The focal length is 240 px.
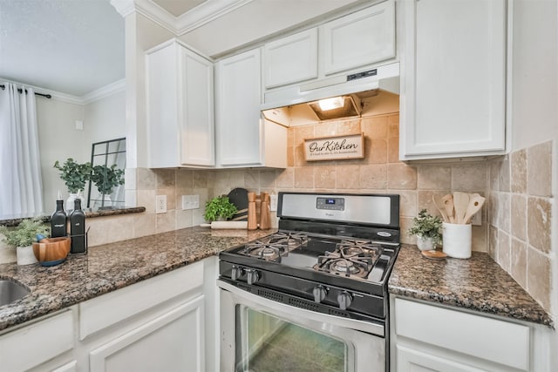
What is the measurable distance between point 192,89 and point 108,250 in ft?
3.54

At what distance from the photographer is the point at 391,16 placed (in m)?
1.17

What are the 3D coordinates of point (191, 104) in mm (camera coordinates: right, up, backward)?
(-574, 537, -1597)

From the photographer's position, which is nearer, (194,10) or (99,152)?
(194,10)

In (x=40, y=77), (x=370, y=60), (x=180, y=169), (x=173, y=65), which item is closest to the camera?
(x=370, y=60)

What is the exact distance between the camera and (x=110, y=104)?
350 centimetres

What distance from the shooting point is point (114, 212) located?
1439 mm

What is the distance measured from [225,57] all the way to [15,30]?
182 centimetres

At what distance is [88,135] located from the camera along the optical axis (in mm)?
3811

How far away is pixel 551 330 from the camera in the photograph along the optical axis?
2.15 feet

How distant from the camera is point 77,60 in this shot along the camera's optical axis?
2.58 m

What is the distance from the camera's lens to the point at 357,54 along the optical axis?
1.25 meters

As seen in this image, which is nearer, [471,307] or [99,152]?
[471,307]

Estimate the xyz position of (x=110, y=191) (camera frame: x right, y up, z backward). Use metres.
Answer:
(-2.05, -0.06, -2.96)

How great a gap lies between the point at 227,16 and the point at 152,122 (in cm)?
83

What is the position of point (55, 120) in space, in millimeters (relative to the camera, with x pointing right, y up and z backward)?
(-3285, 961, -3582)

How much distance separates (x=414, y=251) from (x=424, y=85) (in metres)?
0.80

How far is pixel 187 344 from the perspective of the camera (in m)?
1.16

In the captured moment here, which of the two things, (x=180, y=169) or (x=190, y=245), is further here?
(x=180, y=169)

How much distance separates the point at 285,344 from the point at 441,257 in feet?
2.70

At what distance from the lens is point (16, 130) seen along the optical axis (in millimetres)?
3111

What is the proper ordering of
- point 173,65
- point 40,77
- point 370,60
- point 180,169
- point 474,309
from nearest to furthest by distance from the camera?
point 474,309 → point 370,60 → point 173,65 → point 180,169 → point 40,77

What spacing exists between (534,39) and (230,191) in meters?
1.83
